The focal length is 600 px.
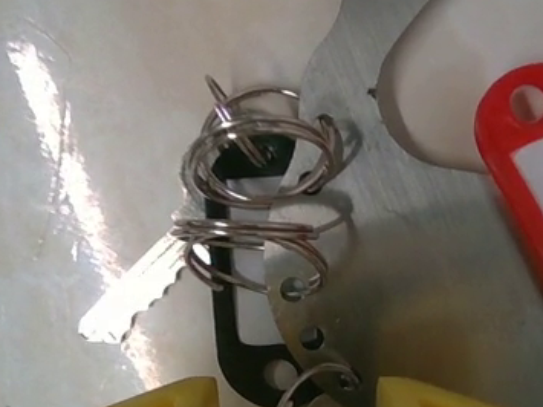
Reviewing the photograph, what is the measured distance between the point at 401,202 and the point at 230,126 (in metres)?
0.034

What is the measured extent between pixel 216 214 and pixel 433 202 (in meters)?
0.039

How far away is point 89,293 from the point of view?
11.6cm

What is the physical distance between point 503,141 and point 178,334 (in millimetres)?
67

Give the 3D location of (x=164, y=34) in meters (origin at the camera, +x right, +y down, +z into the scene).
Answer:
(-0.020, -0.032, 0.112)

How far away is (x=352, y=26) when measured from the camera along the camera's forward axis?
10.6 centimetres

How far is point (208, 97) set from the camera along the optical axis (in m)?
0.111

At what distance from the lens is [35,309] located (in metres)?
0.118

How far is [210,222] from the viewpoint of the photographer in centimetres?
11.1

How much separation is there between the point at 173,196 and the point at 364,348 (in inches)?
1.74

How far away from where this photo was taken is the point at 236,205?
110 mm

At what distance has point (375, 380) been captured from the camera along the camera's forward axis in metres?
0.107

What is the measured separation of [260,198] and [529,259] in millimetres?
48

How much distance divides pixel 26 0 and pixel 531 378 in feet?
0.381

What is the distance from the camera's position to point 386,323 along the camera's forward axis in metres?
0.106

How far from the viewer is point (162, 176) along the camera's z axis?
0.113 meters

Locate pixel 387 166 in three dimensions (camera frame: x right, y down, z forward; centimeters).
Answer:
(2.1, -0.7, 10.6)

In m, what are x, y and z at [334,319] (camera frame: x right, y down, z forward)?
(0.011, 0.020, 0.107)
